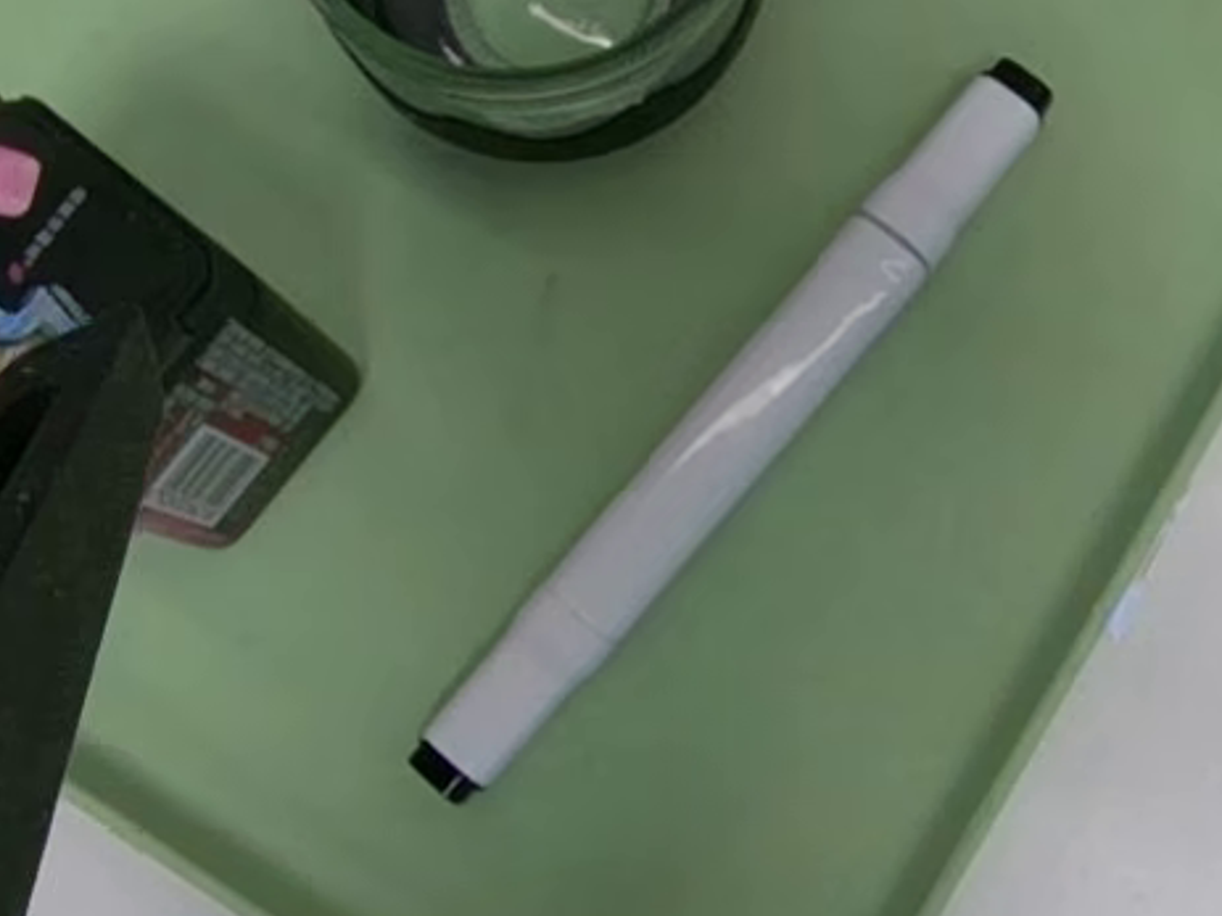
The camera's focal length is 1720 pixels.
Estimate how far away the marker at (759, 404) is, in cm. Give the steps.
Actual size ≈ 15.4 cm
Opposite edges: (437, 785), (1039, 74)
Size in the image = √((1039 − 437)² + (785 − 74)²) = 932 px
Depth = focal length × actual size ÷ size in the image = 1720 × 15.4 ÷ 932 = 28.4 cm
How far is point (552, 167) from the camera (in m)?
0.304
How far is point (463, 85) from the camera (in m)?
0.257
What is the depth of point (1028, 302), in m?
0.294
